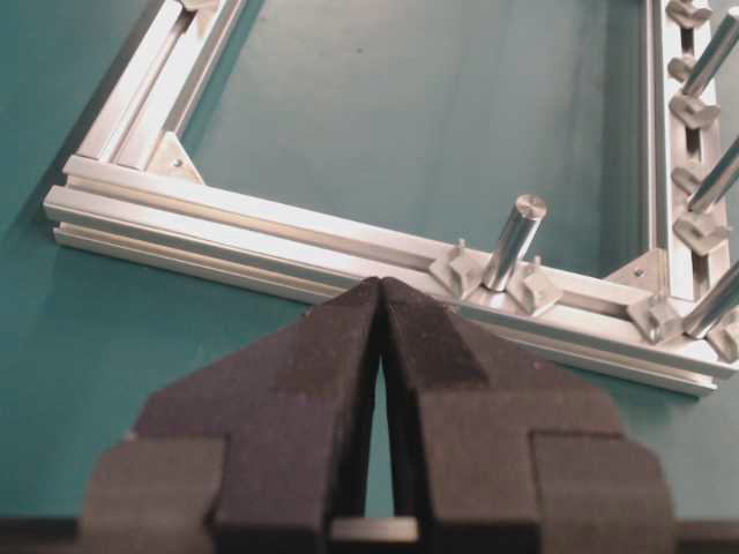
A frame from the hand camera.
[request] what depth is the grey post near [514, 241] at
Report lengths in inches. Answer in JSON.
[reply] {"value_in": 11.4}
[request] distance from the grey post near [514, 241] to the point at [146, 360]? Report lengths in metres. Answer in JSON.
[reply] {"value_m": 0.161}
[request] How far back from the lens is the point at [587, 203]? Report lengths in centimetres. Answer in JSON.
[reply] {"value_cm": 39.0}
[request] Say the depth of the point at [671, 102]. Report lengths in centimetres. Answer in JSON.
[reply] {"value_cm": 39.8}
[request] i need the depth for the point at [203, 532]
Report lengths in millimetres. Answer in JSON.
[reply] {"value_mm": 66}
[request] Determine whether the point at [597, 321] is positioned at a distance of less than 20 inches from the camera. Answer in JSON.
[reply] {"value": true}
